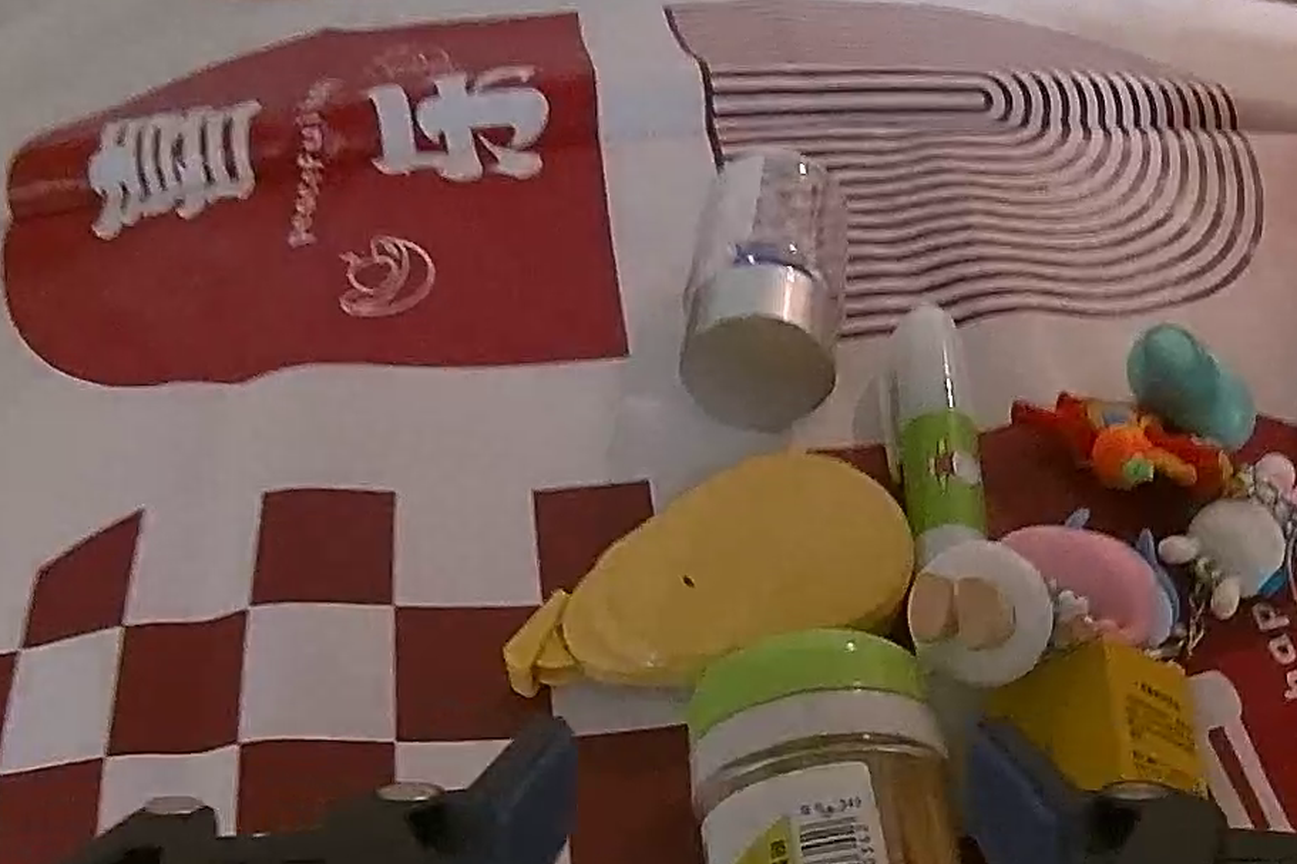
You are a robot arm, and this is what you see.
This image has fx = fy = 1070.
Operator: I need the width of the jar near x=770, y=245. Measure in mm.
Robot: It's about 38 mm across.
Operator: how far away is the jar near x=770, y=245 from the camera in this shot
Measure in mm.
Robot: I'd estimate 262 mm.
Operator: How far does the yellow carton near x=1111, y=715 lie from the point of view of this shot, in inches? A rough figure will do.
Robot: Estimated at 7 in.
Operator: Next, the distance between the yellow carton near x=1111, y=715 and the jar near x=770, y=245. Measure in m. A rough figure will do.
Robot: The distance is about 0.14 m.
